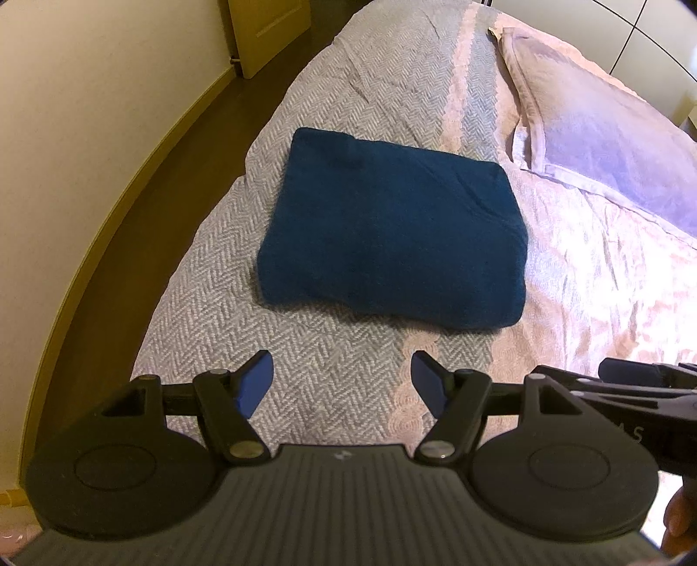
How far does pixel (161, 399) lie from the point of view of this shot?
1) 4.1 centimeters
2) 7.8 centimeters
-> 2) 7.8 centimeters
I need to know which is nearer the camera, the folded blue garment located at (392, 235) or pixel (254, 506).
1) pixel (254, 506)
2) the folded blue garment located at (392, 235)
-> 1) pixel (254, 506)
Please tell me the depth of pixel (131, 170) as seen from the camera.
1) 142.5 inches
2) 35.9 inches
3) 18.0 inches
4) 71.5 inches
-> 2) 35.9 inches
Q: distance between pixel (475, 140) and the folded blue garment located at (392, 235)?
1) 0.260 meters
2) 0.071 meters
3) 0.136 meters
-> 1) 0.260 meters
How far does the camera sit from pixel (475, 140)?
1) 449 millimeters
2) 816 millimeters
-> 1) 449 millimeters
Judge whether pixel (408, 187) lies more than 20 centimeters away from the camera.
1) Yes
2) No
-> 1) Yes
